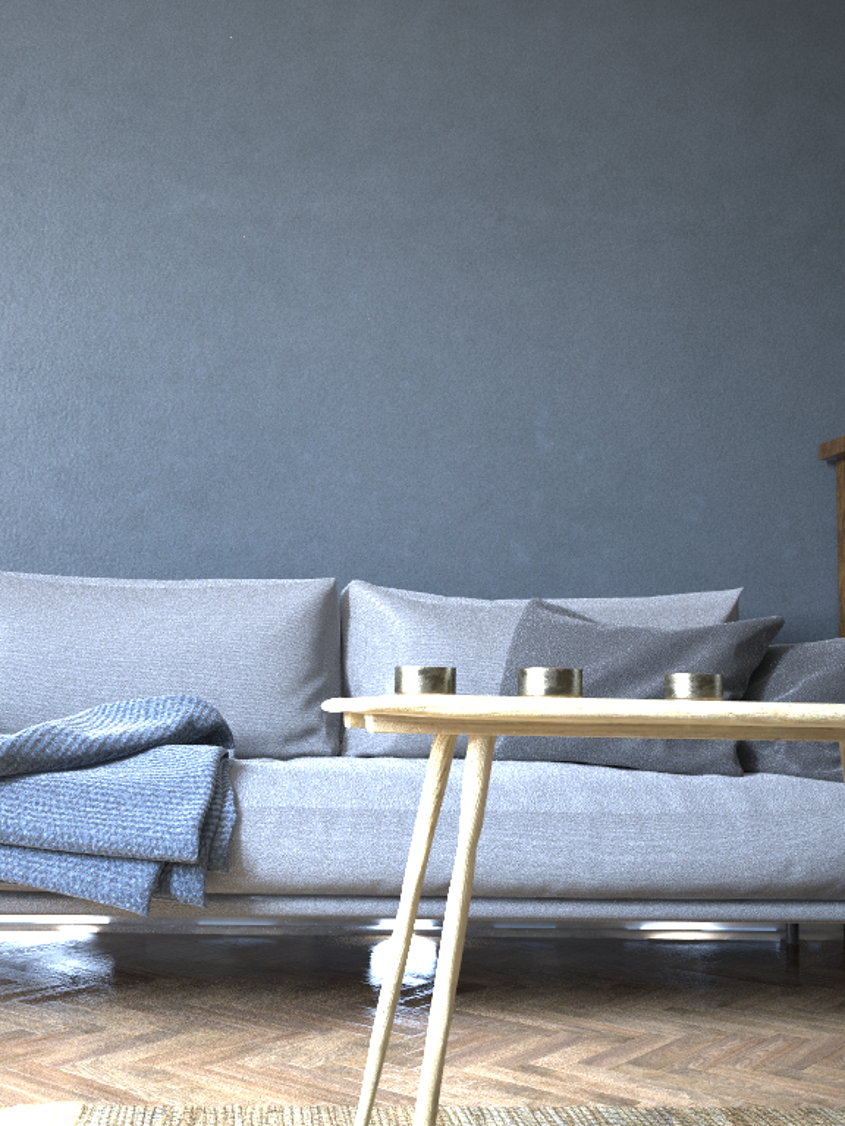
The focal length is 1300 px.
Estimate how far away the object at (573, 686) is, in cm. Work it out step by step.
Edges: (394, 679), (722, 686)
Actual span ≈ 37.2 cm
Span in the image = √((722 - 394)² + (686 - 679)²) = 328 px
Depth = focal length × actual span / span in the image = 1300 × 37.2 / 328 = 147.4 cm
